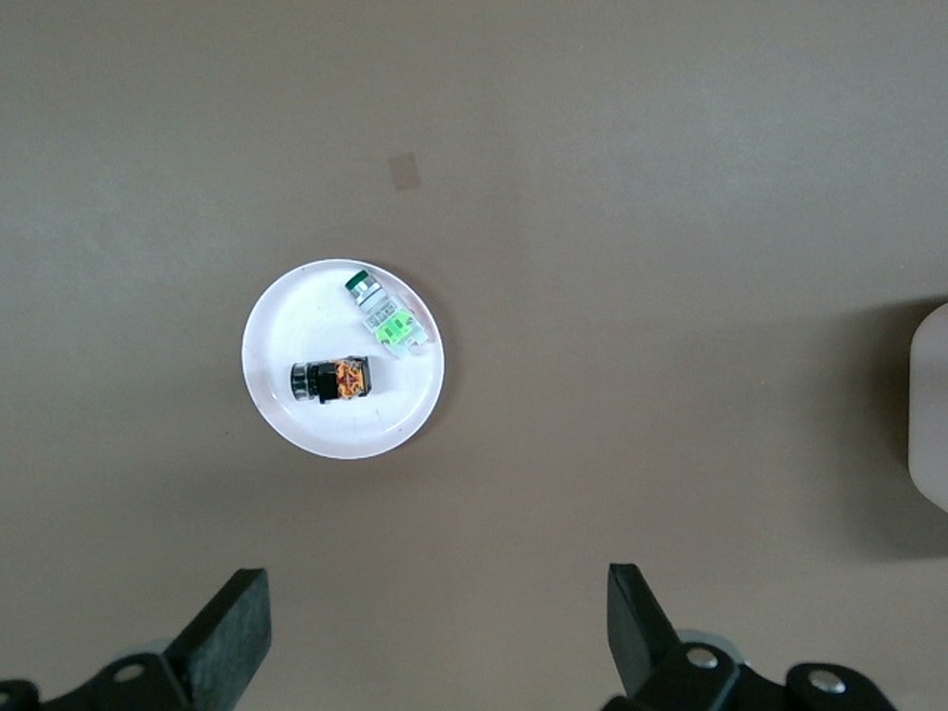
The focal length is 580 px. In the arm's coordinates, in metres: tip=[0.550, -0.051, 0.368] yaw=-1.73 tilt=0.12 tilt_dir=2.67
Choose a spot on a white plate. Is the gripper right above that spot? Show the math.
White plate: at (304, 319)
Going straight down, the gripper lands at: (481, 348)
Offset right in the picture ≈ -0.164 m
Offset up in the picture ≈ 0.030 m
Picture right, in the arm's axes = (cos(yaw), sin(yaw)) = (cos(-1.73), sin(-1.73)) = (-0.159, -0.987)
Picture up, in the arm's axes = (-sin(yaw), cos(yaw)) = (0.987, -0.159)
Move = offset right × picture right + offset up × picture up = -0.164 × (-0.159, -0.987) + 0.030 × (0.987, -0.159) = (0.056, 0.157) m
Target = tip + move = (0.550, -0.051) + (0.056, 0.157) = (0.606, 0.106) m
Length of the move = √(0.056² + 0.157²) = 0.167 m
Lined up (within 0.02 m)? 0.167 ≥ 0.02, so no
